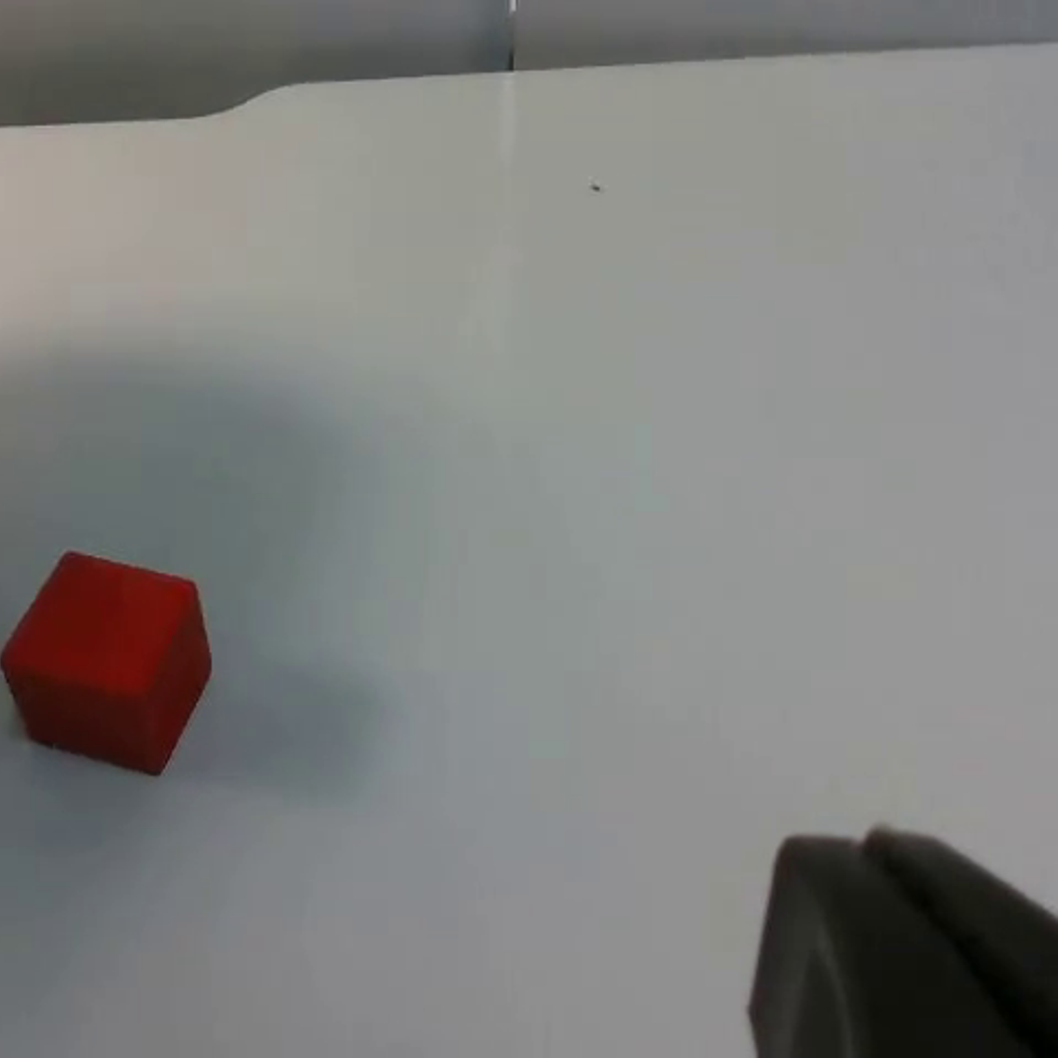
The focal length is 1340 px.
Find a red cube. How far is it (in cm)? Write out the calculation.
Pixel: (104, 662)
Edge pixels: (13, 634), (204, 686)
Span in the image = sqrt((204 - 13)^2 + (686 - 634)^2) = 198 px
Actual span: about 6.9 cm
Distance from the camera = focal length * actual span / span in the image = 1340 * 6.9 / 198 = 46.7 cm
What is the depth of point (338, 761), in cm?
45.4
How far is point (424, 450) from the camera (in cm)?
55.1
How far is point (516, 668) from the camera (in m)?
0.476
